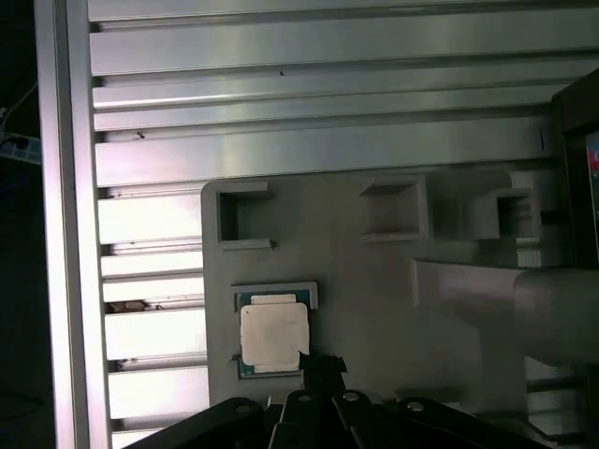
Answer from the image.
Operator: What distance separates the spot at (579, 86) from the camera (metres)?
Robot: 0.235
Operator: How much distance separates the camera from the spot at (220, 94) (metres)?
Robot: 0.263
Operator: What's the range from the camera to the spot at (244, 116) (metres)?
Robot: 0.263
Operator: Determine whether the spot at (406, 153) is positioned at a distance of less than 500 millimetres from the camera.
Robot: yes
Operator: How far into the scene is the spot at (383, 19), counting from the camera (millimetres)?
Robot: 269
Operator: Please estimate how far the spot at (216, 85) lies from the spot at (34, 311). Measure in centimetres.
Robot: 108.9
